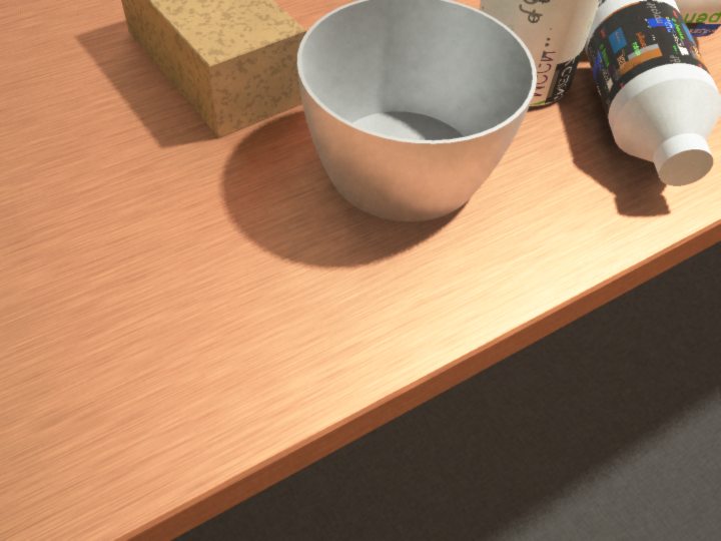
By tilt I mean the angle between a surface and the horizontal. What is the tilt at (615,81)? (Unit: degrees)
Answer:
72°
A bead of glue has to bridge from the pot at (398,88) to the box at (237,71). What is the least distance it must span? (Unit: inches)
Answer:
0.9in
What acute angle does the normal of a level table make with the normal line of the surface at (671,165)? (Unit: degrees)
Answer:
90°
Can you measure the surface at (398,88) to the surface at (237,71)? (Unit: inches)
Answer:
4.2in
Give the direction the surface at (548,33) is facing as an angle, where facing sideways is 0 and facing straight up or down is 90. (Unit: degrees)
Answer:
0°
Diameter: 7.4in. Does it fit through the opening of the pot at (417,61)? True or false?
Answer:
false
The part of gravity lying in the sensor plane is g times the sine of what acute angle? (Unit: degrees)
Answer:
38°
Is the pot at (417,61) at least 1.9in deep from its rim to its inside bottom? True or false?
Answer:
true
